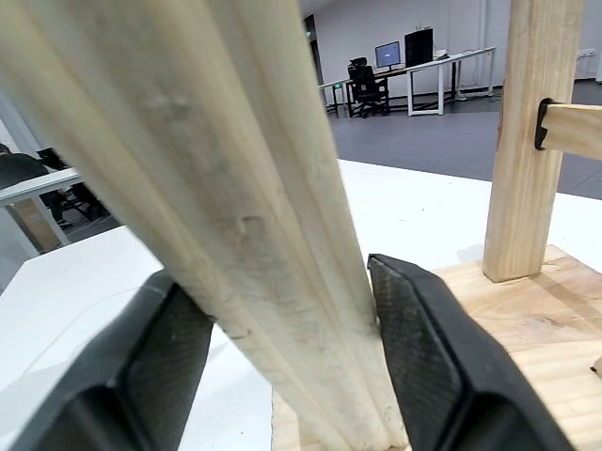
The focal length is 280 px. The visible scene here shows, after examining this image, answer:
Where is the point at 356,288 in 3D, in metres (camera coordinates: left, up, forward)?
(-0.016, -0.013, 0.080)

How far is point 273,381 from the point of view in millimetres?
92

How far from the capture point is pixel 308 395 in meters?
0.100

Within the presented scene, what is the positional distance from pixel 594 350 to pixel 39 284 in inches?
25.76

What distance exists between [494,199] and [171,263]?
0.789 ft

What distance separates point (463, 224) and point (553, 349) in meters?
0.182

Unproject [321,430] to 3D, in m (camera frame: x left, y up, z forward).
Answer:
(-0.009, -0.078, 0.117)

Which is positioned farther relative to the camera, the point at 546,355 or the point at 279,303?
the point at 546,355

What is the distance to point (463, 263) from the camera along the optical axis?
0.907 feet

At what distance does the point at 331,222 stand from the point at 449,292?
1.25 inches

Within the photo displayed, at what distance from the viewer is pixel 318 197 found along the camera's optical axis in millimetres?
64

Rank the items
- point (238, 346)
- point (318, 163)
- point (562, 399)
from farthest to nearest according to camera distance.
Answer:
1. point (562, 399)
2. point (238, 346)
3. point (318, 163)

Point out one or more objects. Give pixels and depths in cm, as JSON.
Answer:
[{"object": "board", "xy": [528, 348], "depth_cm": 18.7}]

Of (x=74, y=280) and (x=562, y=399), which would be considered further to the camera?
(x=74, y=280)

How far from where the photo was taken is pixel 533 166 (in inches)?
7.64

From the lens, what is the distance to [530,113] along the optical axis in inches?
7.05

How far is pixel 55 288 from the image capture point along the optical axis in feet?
1.378

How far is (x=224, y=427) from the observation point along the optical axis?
18.5 centimetres
